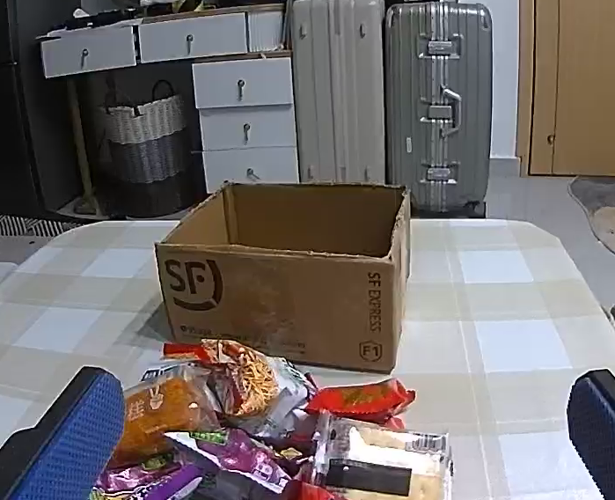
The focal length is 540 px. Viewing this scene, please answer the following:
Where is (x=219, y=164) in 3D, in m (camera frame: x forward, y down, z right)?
(2.096, -0.335, -0.348)

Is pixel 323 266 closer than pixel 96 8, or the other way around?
pixel 323 266

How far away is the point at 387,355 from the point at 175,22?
1.778 m

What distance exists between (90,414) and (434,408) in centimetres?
37.0

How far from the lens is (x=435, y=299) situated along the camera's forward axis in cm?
57.7

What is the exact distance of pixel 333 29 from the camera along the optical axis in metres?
1.784

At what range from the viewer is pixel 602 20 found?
206.9cm

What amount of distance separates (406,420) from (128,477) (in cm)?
22.0

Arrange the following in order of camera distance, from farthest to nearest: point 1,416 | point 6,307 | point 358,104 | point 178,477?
point 358,104, point 6,307, point 1,416, point 178,477

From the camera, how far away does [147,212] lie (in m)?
2.194

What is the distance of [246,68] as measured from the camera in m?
1.903

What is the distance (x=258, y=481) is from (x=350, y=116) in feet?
5.699

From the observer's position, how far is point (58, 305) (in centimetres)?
60.9

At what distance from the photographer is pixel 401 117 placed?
1.889 m

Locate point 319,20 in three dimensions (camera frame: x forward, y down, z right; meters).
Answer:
(1.778, -0.802, 0.035)

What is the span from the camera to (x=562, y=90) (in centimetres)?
224.5

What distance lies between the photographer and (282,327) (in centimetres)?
47.5

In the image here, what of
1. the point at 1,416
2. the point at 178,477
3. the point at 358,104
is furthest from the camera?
the point at 358,104

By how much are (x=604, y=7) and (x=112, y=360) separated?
2502mm

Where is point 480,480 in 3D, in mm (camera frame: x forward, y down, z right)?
(349, 167, 122)

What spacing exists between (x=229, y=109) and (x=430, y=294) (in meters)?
1.581

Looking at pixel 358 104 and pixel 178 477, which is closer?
pixel 178 477

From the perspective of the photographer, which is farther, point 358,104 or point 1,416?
point 358,104
